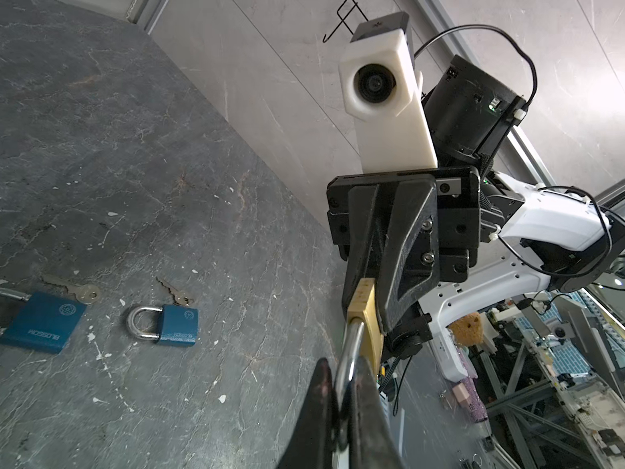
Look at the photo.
Q: Cutting a strip off one side of this photo to lose the large blue padlock near (38, 324) but keep the steel shackle near (348, 357), which side should I cut, left or right?
A: left
B: right
A: A: left
Q: With zero at the image's left edge, would a horizontal ruler reading at the large blue padlock near (38, 324) exceed one at the steel shackle near (348, 357)?
A: yes
B: no
A: B: no
Q: Does reaching the large blue padlock near (38, 324) with the camera take a longer move than reaching the steel shackle near (348, 357)?
A: no
B: yes
A: B: yes
Q: Which thirds line would the small blue padlock near (175, 326) have to cross the centre of the frame to reach: right or left?
A: left
B: right
A: B: right
Q: If an editor dragged the two together until they overlapped, respecting occlusion by depth, which of the large blue padlock near (38, 324) or the steel shackle near (348, 357) would stay fully visible?
A: the steel shackle
B: the large blue padlock
A: A: the steel shackle
